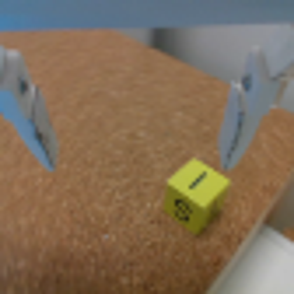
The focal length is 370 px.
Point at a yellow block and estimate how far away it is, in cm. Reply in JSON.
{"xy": [197, 190], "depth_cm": 25.7}
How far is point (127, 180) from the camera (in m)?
0.309
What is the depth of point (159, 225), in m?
0.281
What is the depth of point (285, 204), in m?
0.426
